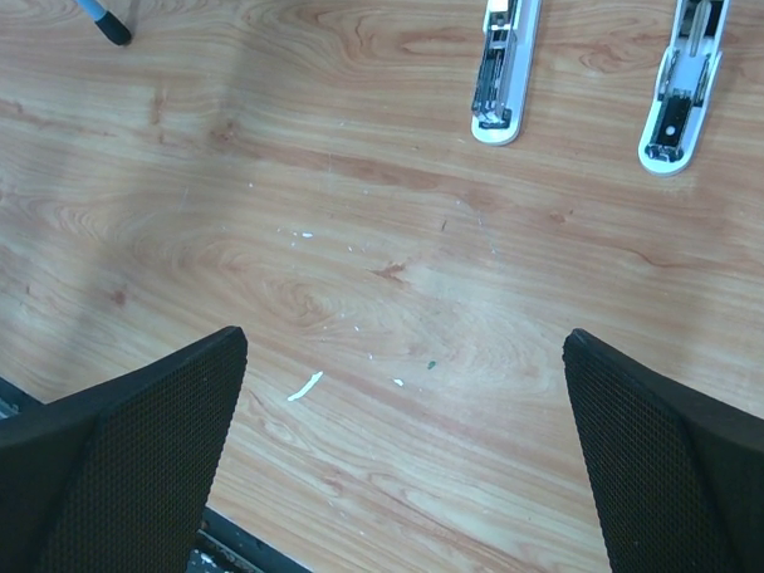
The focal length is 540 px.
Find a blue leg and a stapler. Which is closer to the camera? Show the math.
Blue leg: pixel (113, 29), depth ~ 48.7 cm
Stapler: pixel (686, 67), depth ~ 27.9 cm
Comparison: 27.9 < 48.7
Closer: stapler
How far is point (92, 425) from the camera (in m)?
0.082
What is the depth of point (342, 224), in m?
0.377
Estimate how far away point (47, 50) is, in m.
0.556
